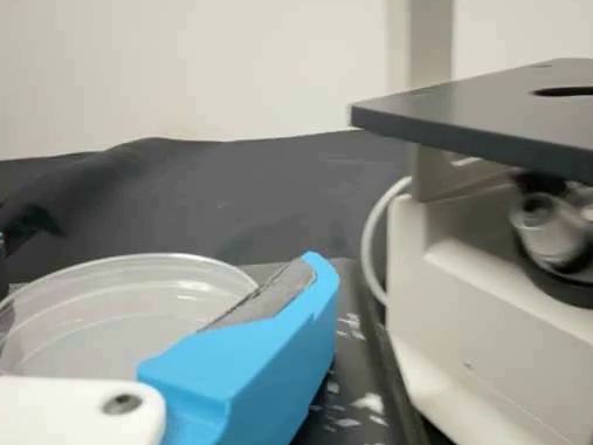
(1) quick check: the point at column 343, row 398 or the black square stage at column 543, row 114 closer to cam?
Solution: The point at column 343, row 398
